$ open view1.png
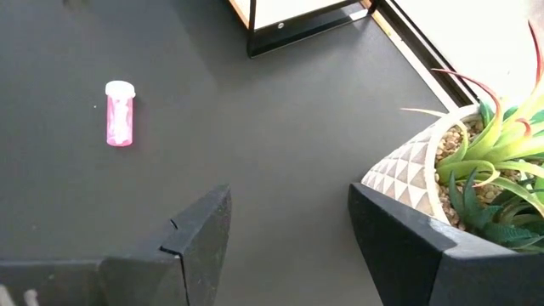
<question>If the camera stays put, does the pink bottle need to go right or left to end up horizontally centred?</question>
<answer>right</answer>
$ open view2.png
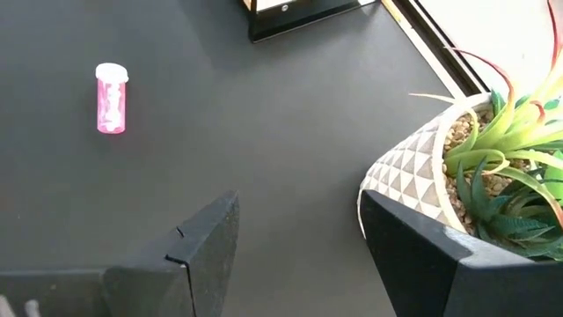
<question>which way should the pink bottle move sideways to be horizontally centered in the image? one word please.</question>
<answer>right</answer>
